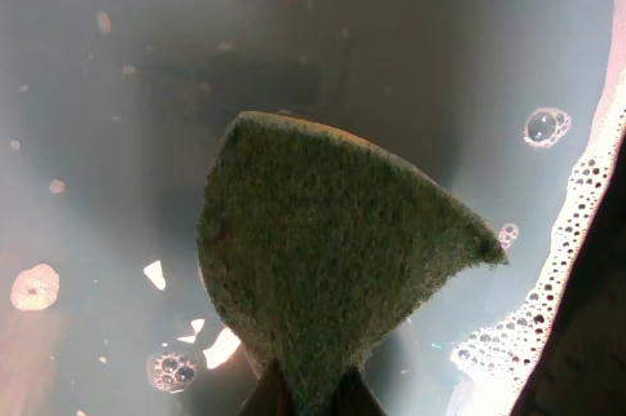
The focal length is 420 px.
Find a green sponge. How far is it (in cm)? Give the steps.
Position in the image: (338, 237)
Edge pixels: (236, 335), (400, 158)
Size in the image = √((400 − 236)² + (335 − 158)²) = 241 px
True size ≈ 5.0 cm
Depth = focal length × true size / size in the image = 420 × 5.0 / 241 = 8.7 cm
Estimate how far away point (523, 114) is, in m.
0.108
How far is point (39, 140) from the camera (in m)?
0.096
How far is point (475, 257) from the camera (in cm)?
9.0
